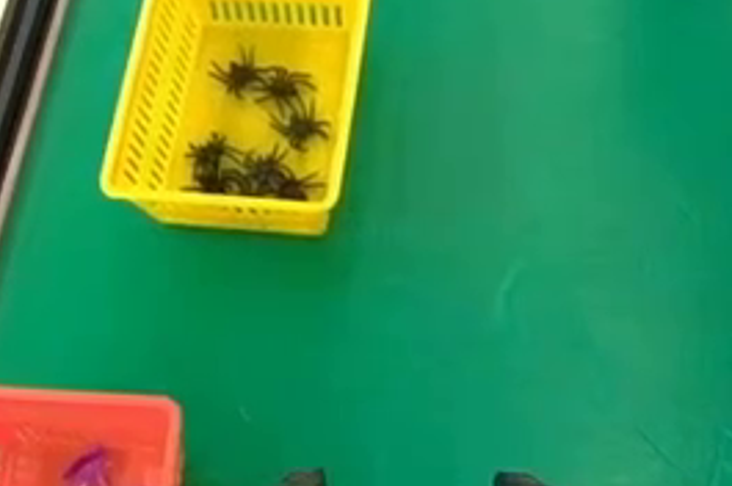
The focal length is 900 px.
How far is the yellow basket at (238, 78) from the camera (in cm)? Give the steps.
True span ≈ 12.1 cm
Edge pixels: (127, 62), (354, 96)
Apparent span = √((354 − 127)² + (96 − 62)²) = 230 px
Distance = focal length × true span ÷ apparent span = 900 × 12.1 ÷ 230 = 47.3 cm
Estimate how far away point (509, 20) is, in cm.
49.6
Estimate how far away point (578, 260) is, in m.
0.45
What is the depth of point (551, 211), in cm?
45.6
